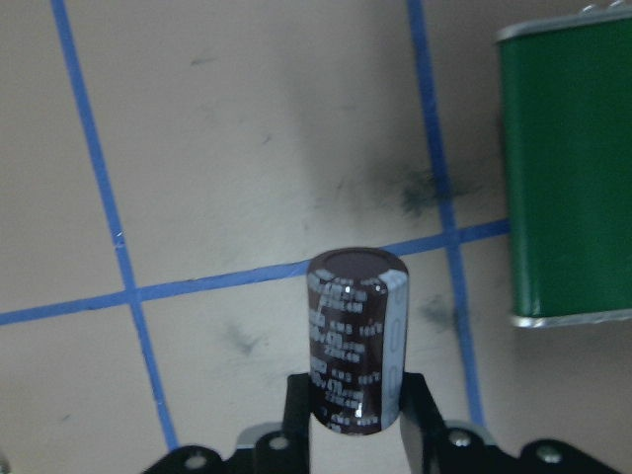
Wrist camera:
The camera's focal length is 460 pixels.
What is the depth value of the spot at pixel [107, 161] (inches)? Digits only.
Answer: 13.0
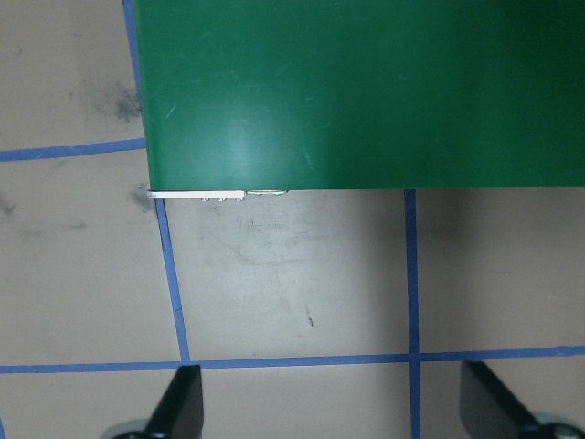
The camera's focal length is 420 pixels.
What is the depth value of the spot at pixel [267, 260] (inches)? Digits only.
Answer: 16.6
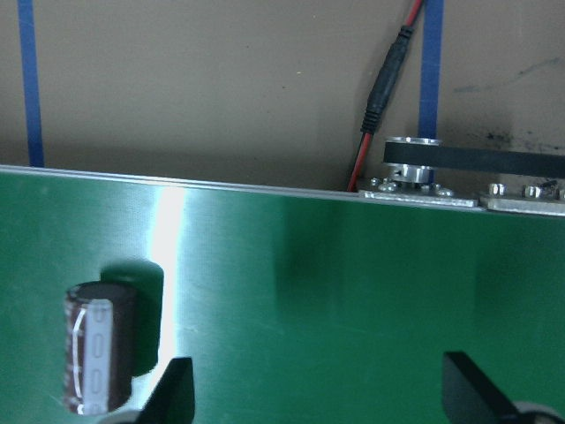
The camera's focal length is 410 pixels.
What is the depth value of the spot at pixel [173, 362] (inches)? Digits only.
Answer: 5.4
